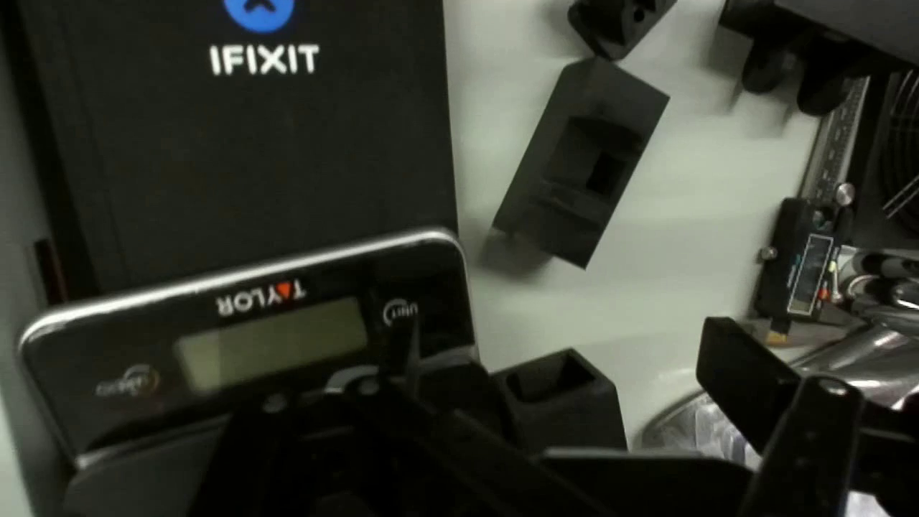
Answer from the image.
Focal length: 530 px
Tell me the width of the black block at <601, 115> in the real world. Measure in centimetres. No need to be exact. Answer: I'd put it at 4 cm.
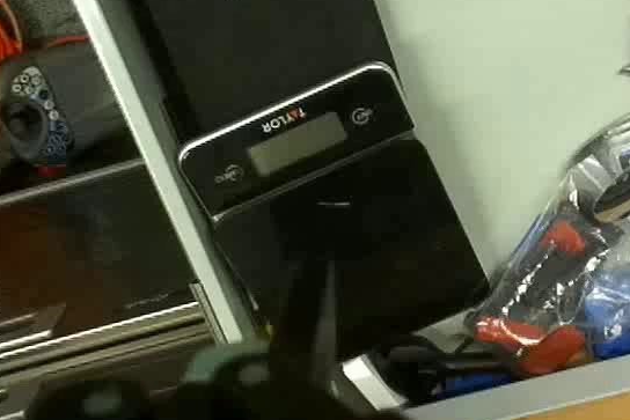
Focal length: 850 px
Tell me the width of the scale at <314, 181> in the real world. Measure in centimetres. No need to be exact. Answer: I'd put it at 15 cm.
